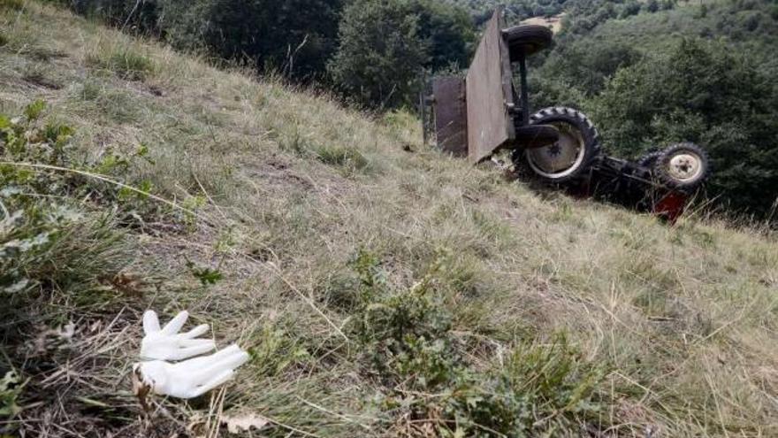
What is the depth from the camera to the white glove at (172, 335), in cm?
119.7
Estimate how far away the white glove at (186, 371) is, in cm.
111.1
